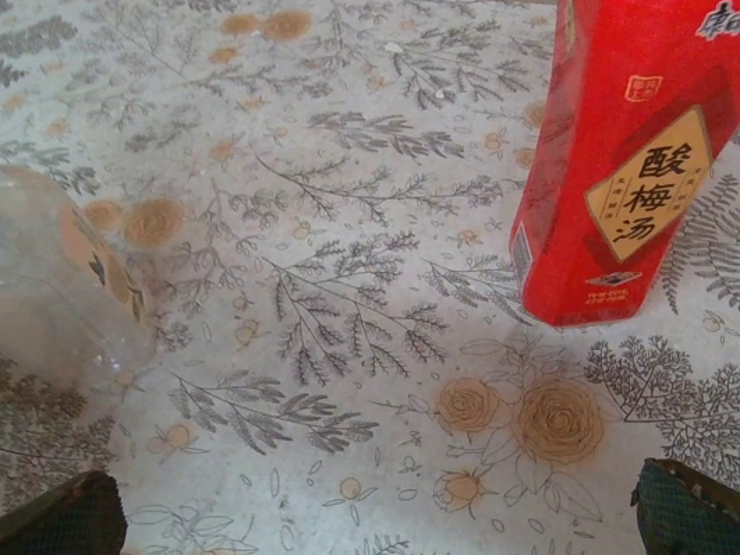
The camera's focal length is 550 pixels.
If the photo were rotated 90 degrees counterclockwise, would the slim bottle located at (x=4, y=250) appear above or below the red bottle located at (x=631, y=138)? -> below
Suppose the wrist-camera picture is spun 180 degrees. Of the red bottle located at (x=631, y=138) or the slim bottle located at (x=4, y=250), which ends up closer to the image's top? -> the slim bottle
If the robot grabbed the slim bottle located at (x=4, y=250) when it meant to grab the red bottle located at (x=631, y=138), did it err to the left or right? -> left
